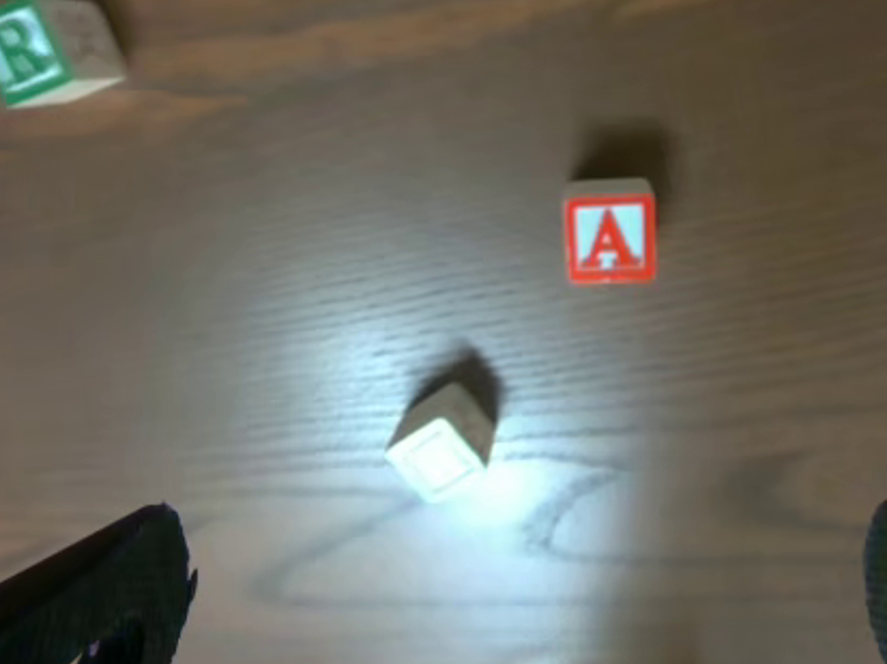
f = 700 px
(1) gripper to the block at 41,39: go left or go right?
Solution: left
(2) Does the TCP fall short of the block at 41,39 after 7 centimetres along its heading? (Y/N)
Solution: Y
(3) Up or down in the image to point at the block at 41,39?
Solution: up
